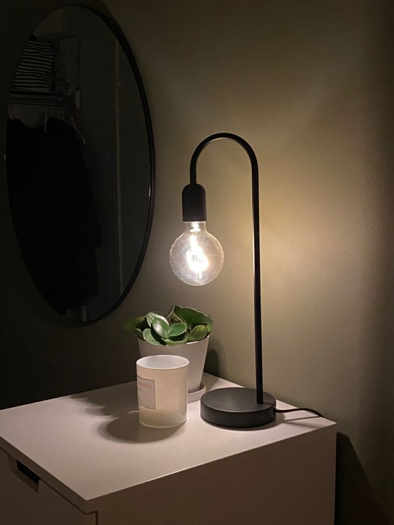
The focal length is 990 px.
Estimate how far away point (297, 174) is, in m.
1.609
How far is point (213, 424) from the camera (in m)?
1.556
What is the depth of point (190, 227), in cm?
156.3
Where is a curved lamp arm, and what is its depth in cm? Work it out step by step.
Pixel: (256, 242)
Opposite edges: (224, 133), (263, 401)
Size in the image = sqrt((263 - 224)^2 + (401 - 133)^2) = 271 px
Physical size ≈ 42.0 cm
Depth = focal length * physical size / size in the image = 990 * 42.0 / 271 = 153.4 cm
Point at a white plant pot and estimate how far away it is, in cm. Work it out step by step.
Pixel: (187, 352)
Opposite edges: (138, 337), (202, 371)
Size in the image = sqrt((202 - 138)^2 + (371 - 337)^2) = 72 px
Physical size ≈ 12.0 cm
Depth = focal length * physical size / size in the image = 990 * 12.0 / 72 = 165.0 cm
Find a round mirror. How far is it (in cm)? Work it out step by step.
Pixel: (80, 164)
Opposite edges: (74, 5), (86, 320)
Size in the image = sqrt((86 - 74)^2 + (320 - 5)^2) = 315 px
Physical size ≈ 68.0 cm
Depth = focal length * physical size / size in the image = 990 * 68.0 / 315 = 213.7 cm
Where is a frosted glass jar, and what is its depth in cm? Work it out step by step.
Pixel: (162, 390)
Opposite edges: (162, 354), (162, 427)
Size in the image = 427 - 354 = 73 px
Physical size ≈ 11.3 cm
Depth = focal length * physical size / size in the image = 990 * 11.3 / 73 = 153.2 cm
